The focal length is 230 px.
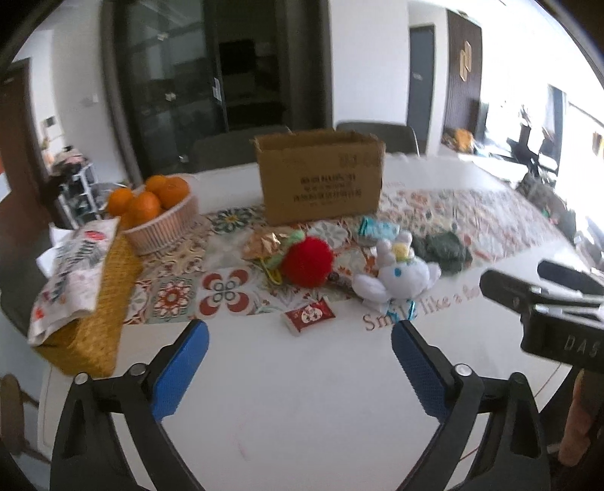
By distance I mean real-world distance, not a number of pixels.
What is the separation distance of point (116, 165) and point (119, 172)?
6.0cm

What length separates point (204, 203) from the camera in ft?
1.80

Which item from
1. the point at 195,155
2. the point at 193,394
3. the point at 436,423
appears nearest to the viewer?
the point at 436,423

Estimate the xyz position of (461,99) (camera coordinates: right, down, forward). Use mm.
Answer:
(2048, -1976, 1867)

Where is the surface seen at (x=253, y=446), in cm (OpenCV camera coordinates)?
(-4.8, 19.9, 18.0)

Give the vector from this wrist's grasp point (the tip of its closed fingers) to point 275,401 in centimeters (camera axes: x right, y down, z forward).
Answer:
(-2.6, 12.5, 9.0)

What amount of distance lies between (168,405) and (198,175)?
2.533 feet

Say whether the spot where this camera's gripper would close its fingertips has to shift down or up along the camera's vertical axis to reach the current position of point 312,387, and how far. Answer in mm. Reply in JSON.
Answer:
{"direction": "down", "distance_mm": 112}

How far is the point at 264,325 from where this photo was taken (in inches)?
11.58

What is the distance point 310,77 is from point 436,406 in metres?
1.85

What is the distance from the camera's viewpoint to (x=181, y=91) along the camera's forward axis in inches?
44.50

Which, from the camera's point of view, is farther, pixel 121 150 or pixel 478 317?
pixel 121 150

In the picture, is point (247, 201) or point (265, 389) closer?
point (265, 389)

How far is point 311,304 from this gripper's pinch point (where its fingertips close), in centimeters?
16.6

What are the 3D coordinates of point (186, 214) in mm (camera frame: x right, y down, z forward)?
(-234, -88, 436)

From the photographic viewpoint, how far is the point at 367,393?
22.0 cm

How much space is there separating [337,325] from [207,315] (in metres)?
0.18

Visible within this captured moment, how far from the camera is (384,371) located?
23.7 cm

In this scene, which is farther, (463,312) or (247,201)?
(247,201)

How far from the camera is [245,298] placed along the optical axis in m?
0.33

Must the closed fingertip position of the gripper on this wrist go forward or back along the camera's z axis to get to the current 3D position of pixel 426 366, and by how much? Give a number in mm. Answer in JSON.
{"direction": "back", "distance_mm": 56}

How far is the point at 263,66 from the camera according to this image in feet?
6.06

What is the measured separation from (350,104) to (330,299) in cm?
150.9

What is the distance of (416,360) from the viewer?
0.275 feet

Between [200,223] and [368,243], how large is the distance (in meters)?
0.36

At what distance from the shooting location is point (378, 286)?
28.1cm

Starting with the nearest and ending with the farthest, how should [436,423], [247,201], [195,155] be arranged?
[436,423] → [247,201] → [195,155]
